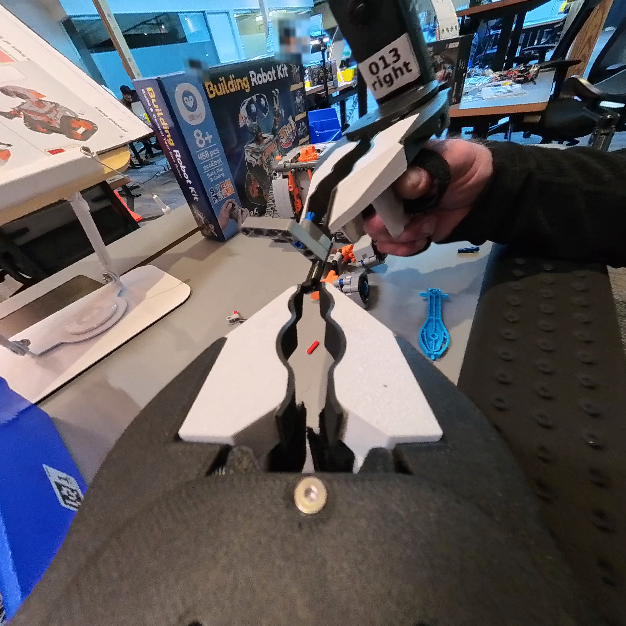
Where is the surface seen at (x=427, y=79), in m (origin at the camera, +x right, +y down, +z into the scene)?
(0.087, -0.177, 0.200)

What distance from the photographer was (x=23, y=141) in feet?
0.856

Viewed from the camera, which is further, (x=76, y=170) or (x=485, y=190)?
(x=76, y=170)

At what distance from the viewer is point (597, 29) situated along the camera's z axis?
2.272 meters

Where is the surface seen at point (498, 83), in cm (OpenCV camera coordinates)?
(110.7, -136.9, 156.6)

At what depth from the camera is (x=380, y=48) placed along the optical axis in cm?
18.9

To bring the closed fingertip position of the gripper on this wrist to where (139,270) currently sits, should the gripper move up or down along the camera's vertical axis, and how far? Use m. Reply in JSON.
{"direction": "up", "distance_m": 0.056}

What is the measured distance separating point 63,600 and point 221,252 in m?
0.453

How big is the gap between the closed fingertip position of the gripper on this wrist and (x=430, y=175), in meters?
0.111

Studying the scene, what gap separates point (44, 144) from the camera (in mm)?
273

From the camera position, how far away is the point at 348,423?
6.9 centimetres

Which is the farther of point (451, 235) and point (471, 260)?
point (471, 260)

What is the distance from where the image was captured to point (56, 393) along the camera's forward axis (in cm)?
28.1

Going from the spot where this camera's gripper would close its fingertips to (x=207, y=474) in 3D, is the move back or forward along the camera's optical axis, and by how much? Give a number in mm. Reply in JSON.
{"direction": "back", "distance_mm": 96}

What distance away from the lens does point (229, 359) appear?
0.279 feet

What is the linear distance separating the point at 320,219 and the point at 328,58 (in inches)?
139.45

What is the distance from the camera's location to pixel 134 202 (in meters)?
3.490

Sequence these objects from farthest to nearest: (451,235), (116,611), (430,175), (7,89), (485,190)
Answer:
1. (7,89)
2. (451,235)
3. (485,190)
4. (430,175)
5. (116,611)

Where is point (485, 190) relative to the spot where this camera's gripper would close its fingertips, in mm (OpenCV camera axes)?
(150, -91, 76)

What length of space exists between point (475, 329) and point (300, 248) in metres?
0.181

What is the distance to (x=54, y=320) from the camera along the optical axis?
1.217 ft

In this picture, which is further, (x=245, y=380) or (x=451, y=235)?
(x=451, y=235)

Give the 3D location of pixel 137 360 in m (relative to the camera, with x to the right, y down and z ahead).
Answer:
(-0.197, 0.053, 0.296)

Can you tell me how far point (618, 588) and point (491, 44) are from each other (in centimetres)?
381.4

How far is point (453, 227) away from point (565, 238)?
9.9 centimetres

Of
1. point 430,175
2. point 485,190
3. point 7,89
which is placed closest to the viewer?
point 430,175

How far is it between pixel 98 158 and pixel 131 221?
4.201ft
